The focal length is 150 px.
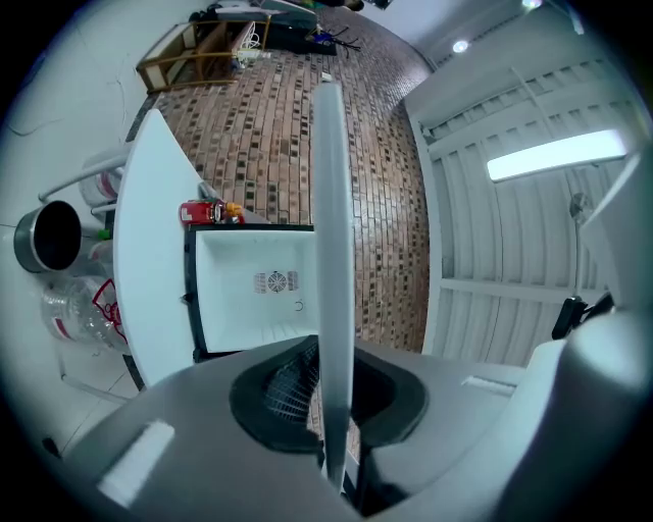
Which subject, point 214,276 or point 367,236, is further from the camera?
point 367,236

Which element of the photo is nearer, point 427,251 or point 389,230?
point 389,230

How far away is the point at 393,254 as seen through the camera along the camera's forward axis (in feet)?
3.720

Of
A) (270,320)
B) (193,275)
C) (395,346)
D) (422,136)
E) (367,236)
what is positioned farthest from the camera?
(422,136)

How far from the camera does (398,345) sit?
1.201 meters

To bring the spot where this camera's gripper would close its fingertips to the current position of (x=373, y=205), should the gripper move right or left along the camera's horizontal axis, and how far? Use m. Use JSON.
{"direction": "right", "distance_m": 0.336}

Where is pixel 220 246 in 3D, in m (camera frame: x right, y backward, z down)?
(-0.425, -0.548, -0.058)

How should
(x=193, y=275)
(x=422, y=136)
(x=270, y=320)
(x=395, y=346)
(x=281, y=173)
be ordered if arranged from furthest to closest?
(x=422, y=136), (x=395, y=346), (x=281, y=173), (x=270, y=320), (x=193, y=275)

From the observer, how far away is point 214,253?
0.523 metres

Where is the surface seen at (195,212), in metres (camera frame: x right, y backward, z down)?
(-0.366, -0.343, -0.135)

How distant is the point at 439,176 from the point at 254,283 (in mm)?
2298

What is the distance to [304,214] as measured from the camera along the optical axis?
2.810 feet

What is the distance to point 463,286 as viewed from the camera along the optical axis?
4.033 feet

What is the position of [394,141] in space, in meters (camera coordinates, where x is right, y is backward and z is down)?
(0.646, -1.181, -1.142)

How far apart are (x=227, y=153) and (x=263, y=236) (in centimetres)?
63.7

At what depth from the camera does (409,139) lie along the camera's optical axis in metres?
1.290

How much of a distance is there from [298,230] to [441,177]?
2093mm

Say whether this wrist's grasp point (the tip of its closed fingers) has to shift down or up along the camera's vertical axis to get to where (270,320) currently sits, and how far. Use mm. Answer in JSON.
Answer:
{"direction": "down", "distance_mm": 215}

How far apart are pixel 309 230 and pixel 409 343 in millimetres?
1448

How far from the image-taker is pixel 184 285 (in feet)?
1.160

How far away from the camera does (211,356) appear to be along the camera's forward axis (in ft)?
1.165

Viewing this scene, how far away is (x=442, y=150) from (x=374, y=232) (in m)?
1.611

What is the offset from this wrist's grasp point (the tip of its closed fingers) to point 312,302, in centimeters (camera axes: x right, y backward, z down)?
(-6.6, -52.6, 12.4)

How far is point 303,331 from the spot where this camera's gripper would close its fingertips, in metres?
0.474

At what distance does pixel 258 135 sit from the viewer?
728 millimetres

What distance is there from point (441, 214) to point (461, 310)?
115.2 centimetres

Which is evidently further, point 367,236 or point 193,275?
point 367,236
